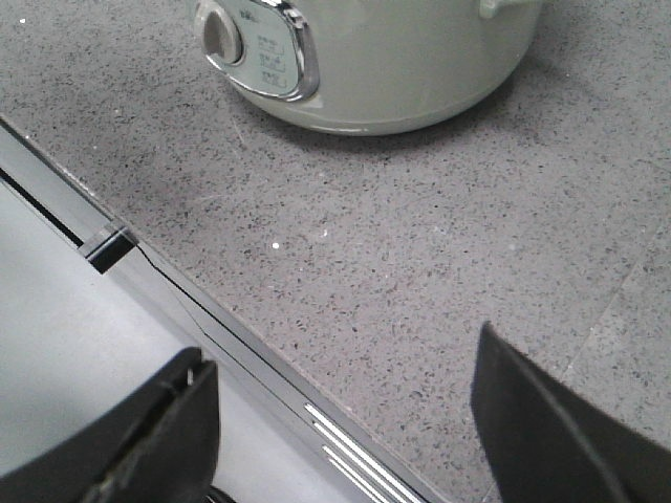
Input: How much is the distance from pixel (182, 146) to pixel (584, 328), in m? Roughly is fine. Digits only.
Output: 0.29
Input: What distance separates pixel (640, 351) from pixel (633, 216), in m? Roughly is fine. Digits only.
Output: 0.09
Input: How far does the camera sit from pixel (640, 351), in m? Roughly is fine. Digits only.
Output: 0.28
Input: how far between pixel (553, 322) and pixel (173, 226)
I need it in m. Roughly is fine. Digits only.
Output: 0.24
Input: Which is further into the scene, pixel (584, 328) or pixel (182, 146)?
Output: pixel (182, 146)
Input: From the camera, how far is pixel (633, 216), in m? Roughly is fine. Digits only.
Output: 0.32
Input: Pixel (173, 226) — depth, in m? Roughly is fine. Digits only.
Output: 0.34
